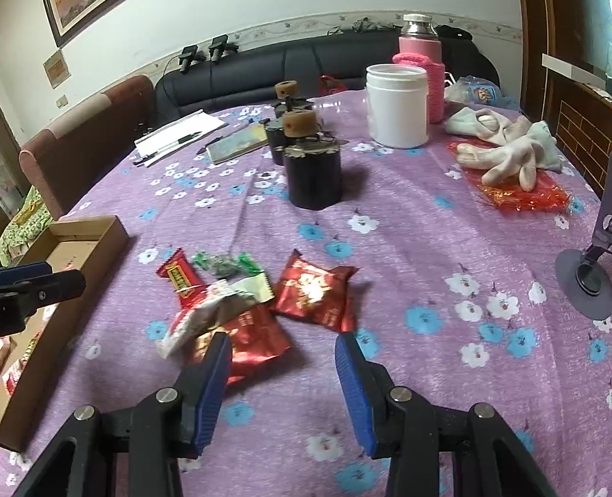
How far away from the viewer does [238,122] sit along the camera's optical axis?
0.534m

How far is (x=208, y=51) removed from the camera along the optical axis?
4.320ft

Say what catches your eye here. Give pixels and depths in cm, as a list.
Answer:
- soft printed cloth [404, 239]: 23.9 cm
- smooth plastic jar [399, 105]: 31.6 cm

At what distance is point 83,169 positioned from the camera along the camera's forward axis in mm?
1094

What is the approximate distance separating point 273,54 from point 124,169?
1.068m

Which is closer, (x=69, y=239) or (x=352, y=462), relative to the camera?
(x=352, y=462)

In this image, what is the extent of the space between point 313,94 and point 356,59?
0.914ft

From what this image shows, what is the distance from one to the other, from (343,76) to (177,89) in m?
0.880

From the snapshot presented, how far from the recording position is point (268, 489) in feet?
0.389

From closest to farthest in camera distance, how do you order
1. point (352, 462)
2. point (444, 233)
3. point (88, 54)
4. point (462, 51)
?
point (352, 462), point (444, 233), point (462, 51), point (88, 54)

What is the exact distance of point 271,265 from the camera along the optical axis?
0.242 meters

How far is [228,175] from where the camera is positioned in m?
0.378

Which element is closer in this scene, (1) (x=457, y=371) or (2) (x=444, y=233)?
(1) (x=457, y=371)

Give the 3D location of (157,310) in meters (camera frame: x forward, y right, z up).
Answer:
(0.225, -0.130, -0.054)

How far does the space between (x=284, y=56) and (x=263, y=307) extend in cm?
137.1

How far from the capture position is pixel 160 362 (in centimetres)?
18.7

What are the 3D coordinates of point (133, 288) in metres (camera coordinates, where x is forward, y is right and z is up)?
(0.249, -0.172, -0.038)

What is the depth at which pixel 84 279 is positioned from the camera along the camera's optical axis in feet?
0.481
